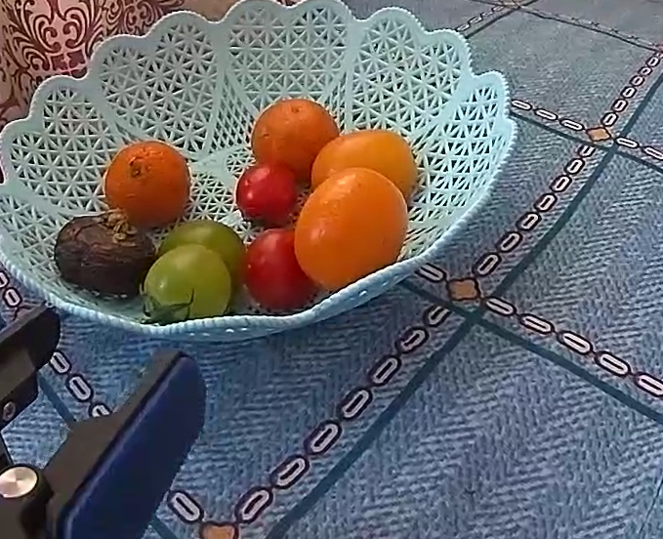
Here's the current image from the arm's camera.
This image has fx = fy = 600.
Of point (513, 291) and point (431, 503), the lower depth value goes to point (431, 503).
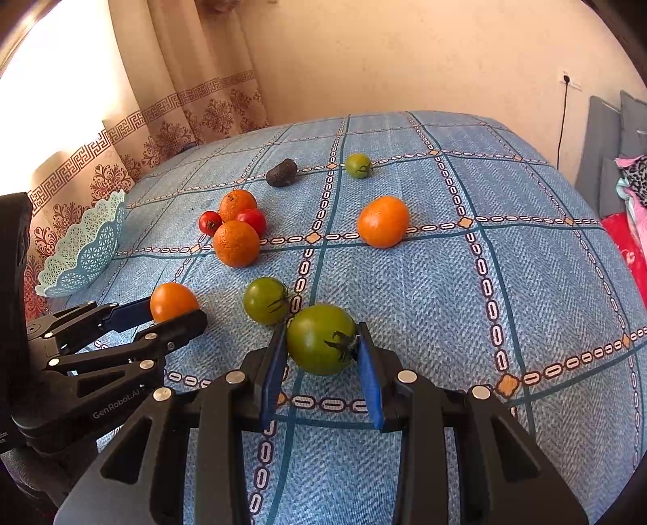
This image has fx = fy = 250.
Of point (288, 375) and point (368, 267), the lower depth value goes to point (288, 375).
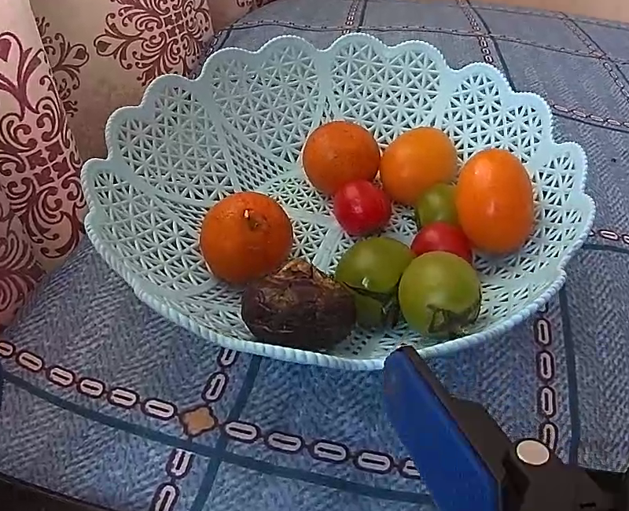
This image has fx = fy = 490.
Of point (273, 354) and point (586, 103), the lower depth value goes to point (273, 354).
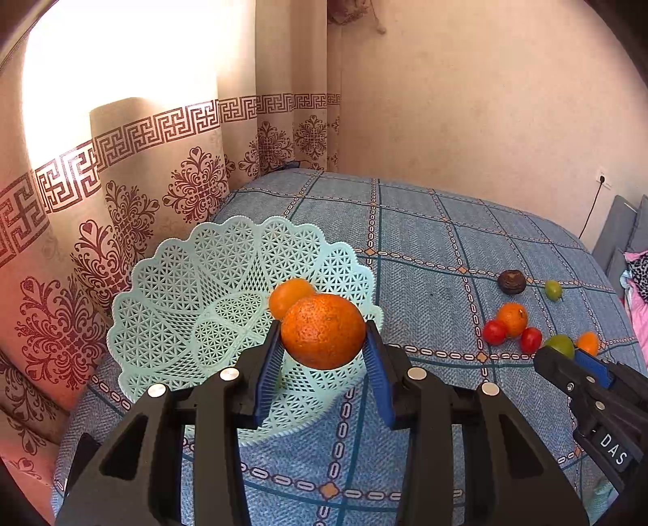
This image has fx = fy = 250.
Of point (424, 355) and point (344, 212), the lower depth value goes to point (424, 355).
